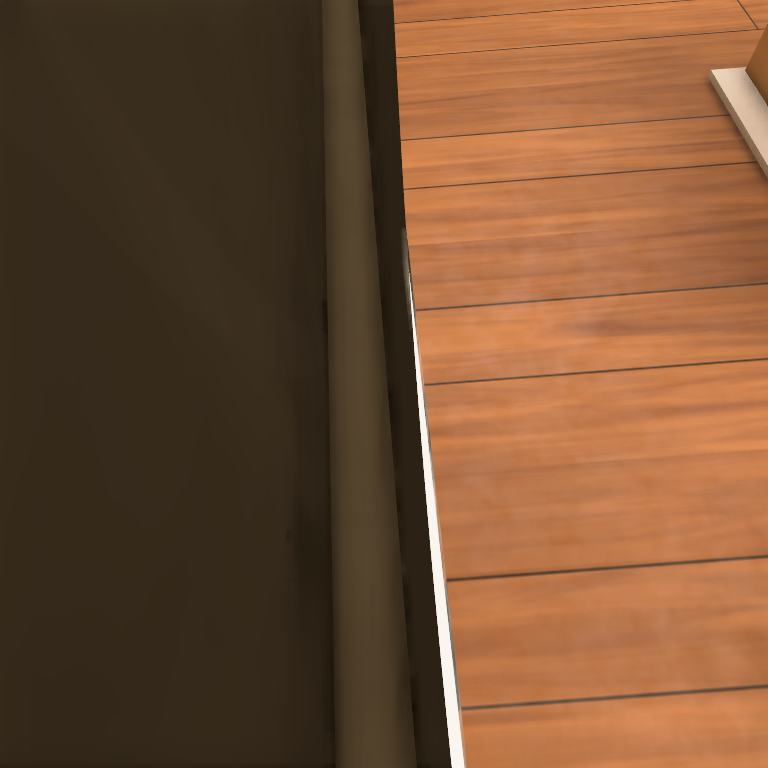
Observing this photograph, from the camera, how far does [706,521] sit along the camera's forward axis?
2.334ft

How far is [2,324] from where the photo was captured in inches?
4.99

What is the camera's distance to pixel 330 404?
2.678 feet

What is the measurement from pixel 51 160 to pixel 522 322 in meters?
0.776

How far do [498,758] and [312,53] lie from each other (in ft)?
3.315

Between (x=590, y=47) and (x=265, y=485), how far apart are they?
4.032ft

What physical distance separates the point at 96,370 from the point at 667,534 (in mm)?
700

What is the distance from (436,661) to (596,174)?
3.706 feet

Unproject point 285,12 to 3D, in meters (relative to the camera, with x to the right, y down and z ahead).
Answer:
(-0.107, -0.405, 0.661)

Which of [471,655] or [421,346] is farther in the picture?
[421,346]

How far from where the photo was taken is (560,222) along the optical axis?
97.3cm

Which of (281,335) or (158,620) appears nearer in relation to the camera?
(158,620)

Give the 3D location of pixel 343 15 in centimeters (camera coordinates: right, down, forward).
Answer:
(-8.9, -80.6, 132.7)

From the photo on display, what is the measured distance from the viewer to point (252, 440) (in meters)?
0.348

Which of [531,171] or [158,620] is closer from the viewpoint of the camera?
[158,620]

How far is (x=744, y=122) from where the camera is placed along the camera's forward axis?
1.054m

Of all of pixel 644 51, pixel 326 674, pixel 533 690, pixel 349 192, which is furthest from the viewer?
pixel 644 51

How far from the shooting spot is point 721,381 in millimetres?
809

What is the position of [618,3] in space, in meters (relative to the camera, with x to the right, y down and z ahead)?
(0.504, -0.818, 1.304)

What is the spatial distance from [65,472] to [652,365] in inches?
31.98

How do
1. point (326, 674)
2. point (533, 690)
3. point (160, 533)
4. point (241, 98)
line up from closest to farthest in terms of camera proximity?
1. point (160, 533)
2. point (241, 98)
3. point (326, 674)
4. point (533, 690)

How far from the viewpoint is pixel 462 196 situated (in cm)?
101.4

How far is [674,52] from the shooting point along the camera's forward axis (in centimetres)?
120.2
